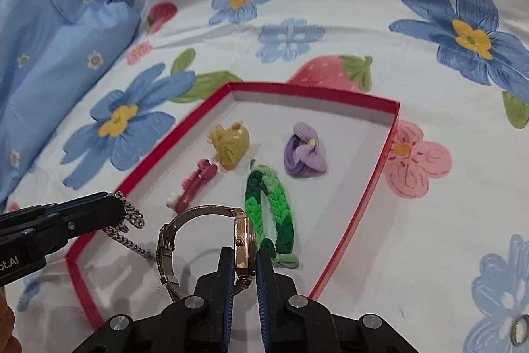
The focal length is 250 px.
Treating the image as a 2D array with row 0 at the bottom, is the gold wristwatch in a higher-numbered row than the yellow clip at x=230, y=145? no
Would lifting the red-rimmed white tray at x=385, y=153 straight up in the picture leave it on the left side of the image? no
